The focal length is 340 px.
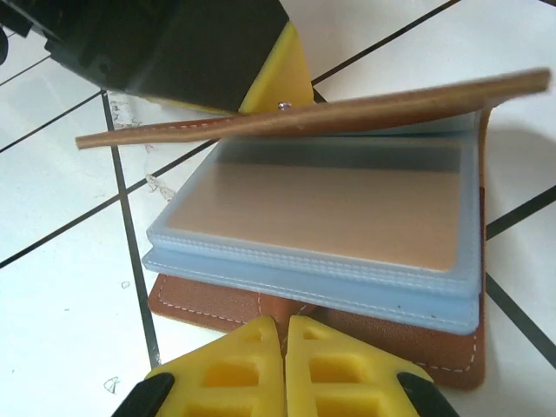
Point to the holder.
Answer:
(383, 347)

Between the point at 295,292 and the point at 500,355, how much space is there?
5.4 centimetres

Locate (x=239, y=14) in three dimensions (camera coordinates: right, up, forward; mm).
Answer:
(-12, 61, 105)

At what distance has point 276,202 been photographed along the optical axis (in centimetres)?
9.7

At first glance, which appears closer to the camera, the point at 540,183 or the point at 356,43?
the point at 540,183

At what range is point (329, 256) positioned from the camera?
0.080 m

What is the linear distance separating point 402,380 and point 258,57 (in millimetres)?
100

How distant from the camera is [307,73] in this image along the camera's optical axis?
0.130 meters

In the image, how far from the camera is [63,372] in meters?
0.121

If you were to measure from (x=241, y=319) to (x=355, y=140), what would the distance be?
0.217 feet

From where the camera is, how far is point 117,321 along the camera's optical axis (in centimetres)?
12.5

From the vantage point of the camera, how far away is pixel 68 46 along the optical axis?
9.6 cm

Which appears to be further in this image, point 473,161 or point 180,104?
point 180,104

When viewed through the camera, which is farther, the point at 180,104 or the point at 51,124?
the point at 51,124

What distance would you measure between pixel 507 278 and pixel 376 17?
0.140 m

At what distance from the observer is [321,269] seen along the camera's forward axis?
8.3 centimetres

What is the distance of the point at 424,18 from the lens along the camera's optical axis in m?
0.159

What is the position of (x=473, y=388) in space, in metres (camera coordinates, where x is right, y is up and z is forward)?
(0.047, -0.042, 0.081)
